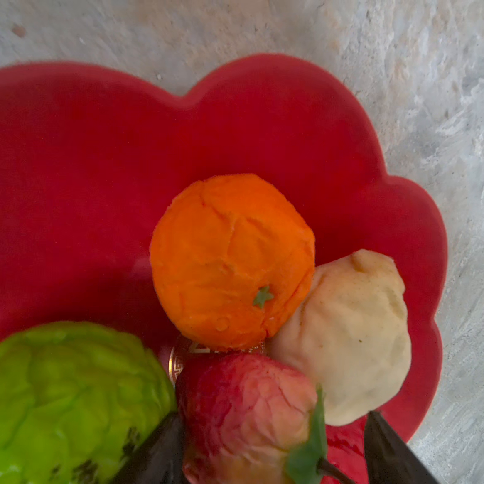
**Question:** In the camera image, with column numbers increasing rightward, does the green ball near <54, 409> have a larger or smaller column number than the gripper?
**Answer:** smaller

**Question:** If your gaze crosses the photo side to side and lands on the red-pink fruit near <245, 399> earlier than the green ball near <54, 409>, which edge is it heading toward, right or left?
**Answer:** left

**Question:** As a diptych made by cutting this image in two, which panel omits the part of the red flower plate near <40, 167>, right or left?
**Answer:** right

